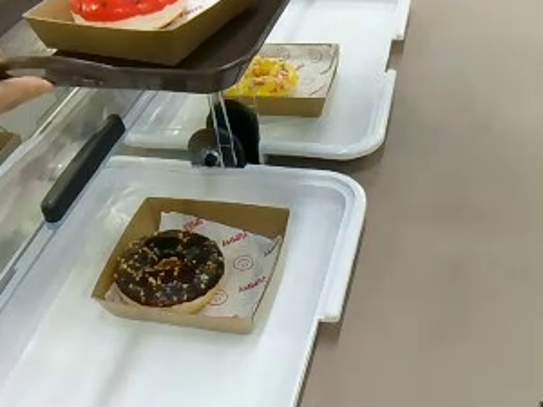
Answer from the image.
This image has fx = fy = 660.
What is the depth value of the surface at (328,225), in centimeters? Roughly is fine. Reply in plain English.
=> The surface at (328,225) has a depth from the camera of 59 centimeters.
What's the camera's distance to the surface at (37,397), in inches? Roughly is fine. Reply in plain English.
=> The estimated depth of the surface at (37,397) from the camera is 19 inches.
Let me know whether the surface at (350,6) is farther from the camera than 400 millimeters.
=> Yes.
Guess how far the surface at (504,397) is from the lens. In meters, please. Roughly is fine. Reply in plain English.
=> Measured from the camera, the surface at (504,397) is 0.45 meters away.
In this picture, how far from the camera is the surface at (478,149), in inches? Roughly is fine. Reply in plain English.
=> The surface at (478,149) sits 27 inches from the camera.
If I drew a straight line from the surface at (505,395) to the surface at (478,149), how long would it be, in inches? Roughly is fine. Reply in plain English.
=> The surface at (505,395) and the surface at (478,149) sit about 12 inches from each other.
